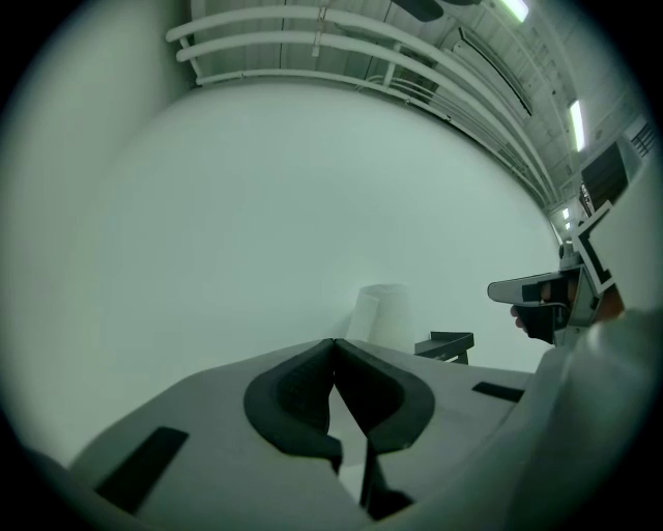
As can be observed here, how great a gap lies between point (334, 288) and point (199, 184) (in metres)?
0.410

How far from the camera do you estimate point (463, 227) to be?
1.350 feet

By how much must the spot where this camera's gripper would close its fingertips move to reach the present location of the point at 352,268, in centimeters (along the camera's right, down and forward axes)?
(3.1, -4.5, 17.9)

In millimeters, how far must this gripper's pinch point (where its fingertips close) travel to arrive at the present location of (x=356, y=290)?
171

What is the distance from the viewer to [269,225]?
0.289 meters

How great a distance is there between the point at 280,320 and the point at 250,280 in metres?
0.086

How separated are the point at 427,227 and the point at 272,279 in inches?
15.12

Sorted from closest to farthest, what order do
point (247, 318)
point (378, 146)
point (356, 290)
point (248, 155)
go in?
point (247, 318)
point (356, 290)
point (248, 155)
point (378, 146)

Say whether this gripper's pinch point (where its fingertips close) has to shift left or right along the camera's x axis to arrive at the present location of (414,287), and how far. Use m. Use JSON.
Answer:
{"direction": "right", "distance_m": 0.164}

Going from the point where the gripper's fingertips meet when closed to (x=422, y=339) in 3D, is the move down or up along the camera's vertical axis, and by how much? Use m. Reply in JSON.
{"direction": "down", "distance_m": 0.100}

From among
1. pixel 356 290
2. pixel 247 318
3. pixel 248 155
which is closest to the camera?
pixel 247 318

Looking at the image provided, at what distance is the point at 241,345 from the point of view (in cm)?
21.3

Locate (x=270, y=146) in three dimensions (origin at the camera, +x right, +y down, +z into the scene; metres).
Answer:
(-0.174, -0.335, 0.372)

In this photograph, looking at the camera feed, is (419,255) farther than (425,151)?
No

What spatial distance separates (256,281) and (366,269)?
0.200m

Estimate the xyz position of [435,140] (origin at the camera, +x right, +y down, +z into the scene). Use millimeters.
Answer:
(558, -662, 619)

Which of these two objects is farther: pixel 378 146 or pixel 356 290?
pixel 378 146

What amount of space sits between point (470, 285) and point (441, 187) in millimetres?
356

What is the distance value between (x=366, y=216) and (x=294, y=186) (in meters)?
0.177

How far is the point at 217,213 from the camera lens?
27.7 centimetres

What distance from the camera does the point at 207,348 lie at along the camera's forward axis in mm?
198

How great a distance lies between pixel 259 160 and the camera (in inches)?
13.66

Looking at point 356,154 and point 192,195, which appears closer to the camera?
point 192,195

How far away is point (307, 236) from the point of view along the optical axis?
294 millimetres

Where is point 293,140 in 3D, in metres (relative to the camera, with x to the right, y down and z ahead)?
(-0.114, -0.371, 0.394)

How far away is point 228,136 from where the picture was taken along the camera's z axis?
0.368m

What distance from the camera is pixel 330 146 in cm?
40.9
